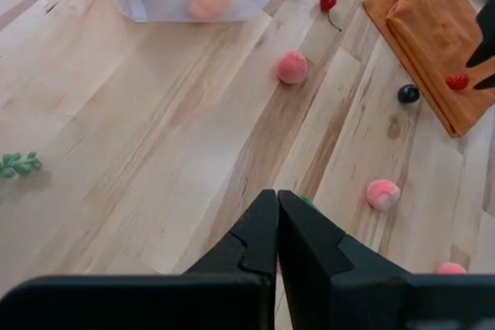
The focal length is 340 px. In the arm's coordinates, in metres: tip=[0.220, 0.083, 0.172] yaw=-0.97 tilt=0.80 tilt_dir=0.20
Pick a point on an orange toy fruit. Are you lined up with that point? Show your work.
Orange toy fruit: at (208, 4)
Where the gripper would land if it went straight down: (176, 252)
Offset right in the picture ≈ 0.005 m
Offset up in the picture ≈ 0.222 m
Picture right, in the arm's axes = (cos(yaw), sin(yaw)) = (cos(-0.97), sin(-0.97)) = (0.565, -0.825)
Picture up, in the arm's axes = (-sin(yaw), cos(yaw)) = (0.825, 0.565)
Move = offset right · picture right + offset up · picture up = 0.005 · (0.565, -0.825) + 0.222 · (0.825, 0.565) = (0.186, 0.121) m
New position = tip + move = (0.220, 0.083) + (0.186, 0.121) = (0.406, 0.204) m
Length of the move = √(0.186² + 0.121²) = 0.222 m
Lined up (within 0.02 m)? 0.222 ≥ 0.02, so no
